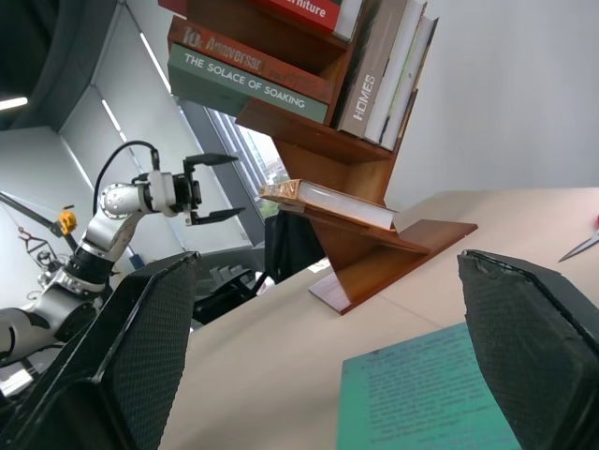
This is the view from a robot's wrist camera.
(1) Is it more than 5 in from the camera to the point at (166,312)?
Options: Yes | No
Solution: No
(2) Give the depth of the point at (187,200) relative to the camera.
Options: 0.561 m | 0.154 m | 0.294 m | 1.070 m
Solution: 0.561 m
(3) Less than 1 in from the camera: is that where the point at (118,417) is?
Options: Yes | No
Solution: No
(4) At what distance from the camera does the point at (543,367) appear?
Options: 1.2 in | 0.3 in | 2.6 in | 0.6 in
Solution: 2.6 in
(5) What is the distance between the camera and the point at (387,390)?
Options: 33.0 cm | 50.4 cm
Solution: 33.0 cm
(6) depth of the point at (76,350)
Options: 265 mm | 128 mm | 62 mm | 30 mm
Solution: 62 mm
